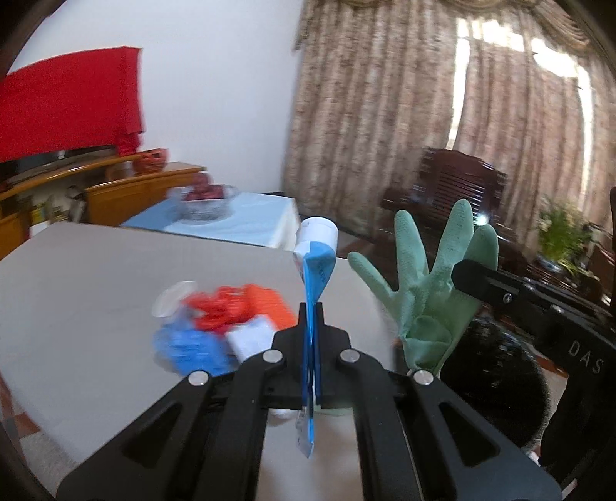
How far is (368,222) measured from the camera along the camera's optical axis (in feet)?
7.291

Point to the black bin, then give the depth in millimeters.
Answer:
[493, 370], 349 millimeters

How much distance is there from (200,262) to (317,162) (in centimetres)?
208.5

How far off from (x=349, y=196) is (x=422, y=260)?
7.202ft

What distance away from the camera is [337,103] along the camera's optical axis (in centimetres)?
202.1

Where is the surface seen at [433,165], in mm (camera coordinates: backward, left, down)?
(-1573, -956, -679)

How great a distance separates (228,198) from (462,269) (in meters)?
0.752

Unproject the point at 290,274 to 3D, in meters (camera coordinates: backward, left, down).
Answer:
(-0.537, 0.045, 0.048)

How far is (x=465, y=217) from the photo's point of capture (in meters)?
0.139

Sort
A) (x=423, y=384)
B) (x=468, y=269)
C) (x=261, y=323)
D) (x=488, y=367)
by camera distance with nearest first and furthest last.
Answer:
(x=423, y=384) → (x=468, y=269) → (x=261, y=323) → (x=488, y=367)

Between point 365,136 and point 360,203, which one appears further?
point 360,203

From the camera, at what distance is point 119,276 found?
411 mm

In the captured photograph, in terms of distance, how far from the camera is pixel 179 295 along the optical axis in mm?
304

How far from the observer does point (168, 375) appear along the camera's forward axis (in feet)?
0.829

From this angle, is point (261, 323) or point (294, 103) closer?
point (261, 323)

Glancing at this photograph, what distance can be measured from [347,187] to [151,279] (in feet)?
6.842

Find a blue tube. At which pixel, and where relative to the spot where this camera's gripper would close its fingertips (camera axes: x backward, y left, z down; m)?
[317, 270], offset (-0.007, -0.004, -0.025)

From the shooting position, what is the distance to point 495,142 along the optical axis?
128.7cm

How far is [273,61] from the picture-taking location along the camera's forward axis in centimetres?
187.3
